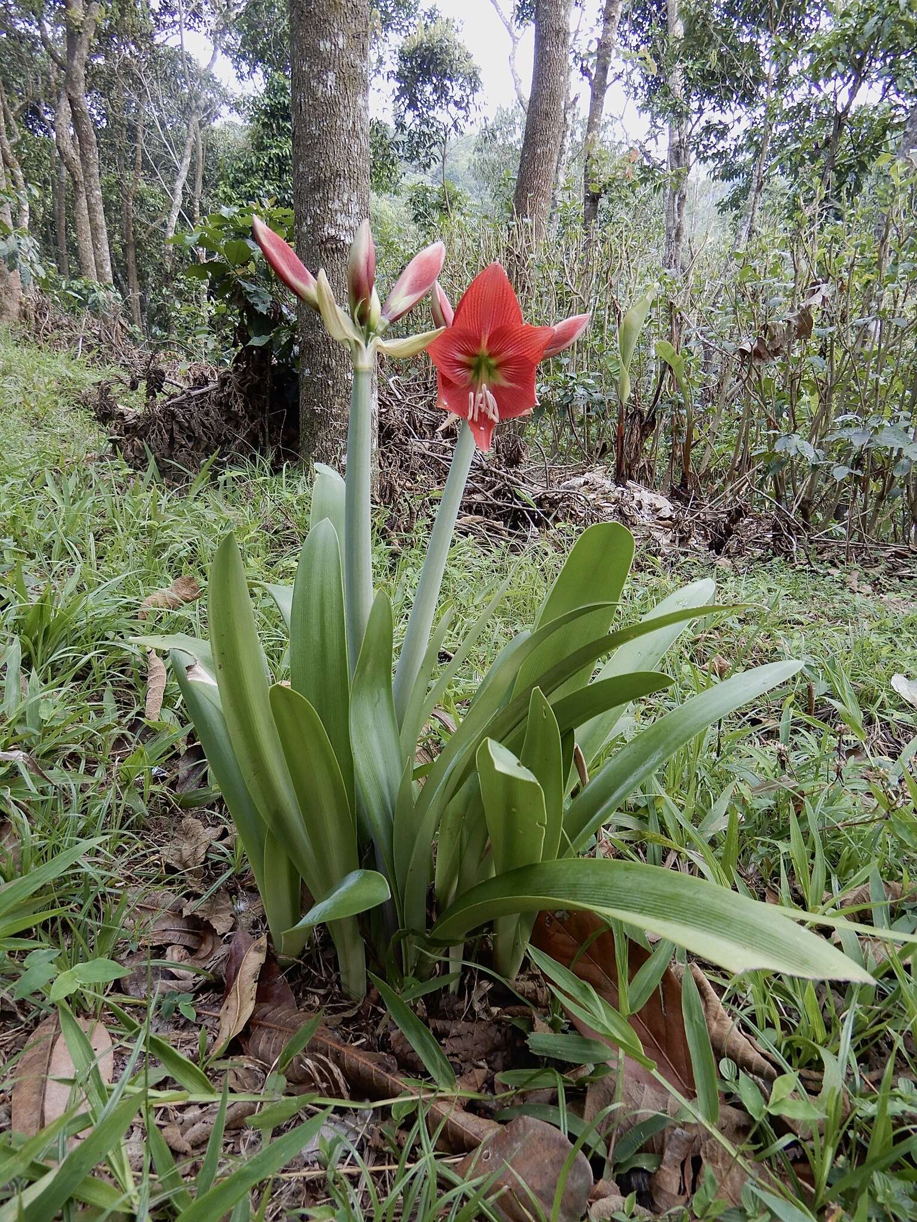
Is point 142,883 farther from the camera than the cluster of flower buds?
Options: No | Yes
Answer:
Yes
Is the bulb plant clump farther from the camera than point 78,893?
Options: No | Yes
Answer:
No
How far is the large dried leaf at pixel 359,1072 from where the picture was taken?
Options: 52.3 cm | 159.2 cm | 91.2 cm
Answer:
52.3 cm
